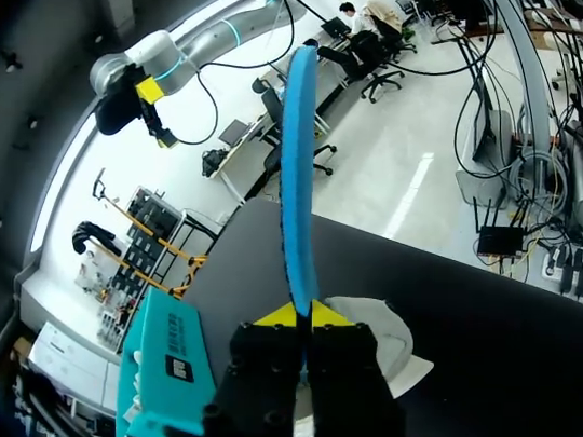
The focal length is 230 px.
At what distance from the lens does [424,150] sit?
1.383 m

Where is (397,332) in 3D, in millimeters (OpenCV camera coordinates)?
(78, 84, 139)

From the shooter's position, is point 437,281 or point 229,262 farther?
point 229,262

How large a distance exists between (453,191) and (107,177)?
11.902 feet

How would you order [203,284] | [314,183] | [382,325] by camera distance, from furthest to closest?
1. [314,183]
2. [203,284]
3. [382,325]

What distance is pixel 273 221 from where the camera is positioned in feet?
1.869

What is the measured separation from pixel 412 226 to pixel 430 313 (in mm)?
1079

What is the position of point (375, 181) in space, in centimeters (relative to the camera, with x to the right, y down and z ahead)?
(62.5, -27.8, 161.4)

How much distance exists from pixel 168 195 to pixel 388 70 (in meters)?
3.529

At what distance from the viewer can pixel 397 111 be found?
194.2 centimetres

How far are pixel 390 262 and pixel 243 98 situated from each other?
3247 millimetres

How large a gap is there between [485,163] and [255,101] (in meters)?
3.041

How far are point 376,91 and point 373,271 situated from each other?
3073 millimetres

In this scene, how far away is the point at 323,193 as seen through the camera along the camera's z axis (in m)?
2.048

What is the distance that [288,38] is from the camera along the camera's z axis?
2.868 metres

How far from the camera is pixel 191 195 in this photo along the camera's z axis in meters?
2.889

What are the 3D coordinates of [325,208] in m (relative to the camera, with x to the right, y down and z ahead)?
(0.283, -0.082, 1.886)

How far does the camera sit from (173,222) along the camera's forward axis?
249.6 cm

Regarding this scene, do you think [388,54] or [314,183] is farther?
[388,54]

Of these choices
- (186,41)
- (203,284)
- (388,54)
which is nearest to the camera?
(186,41)

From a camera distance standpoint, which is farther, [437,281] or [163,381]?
[163,381]

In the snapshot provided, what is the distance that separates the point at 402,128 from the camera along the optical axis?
1.733 metres

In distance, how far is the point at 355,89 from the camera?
3.267 m
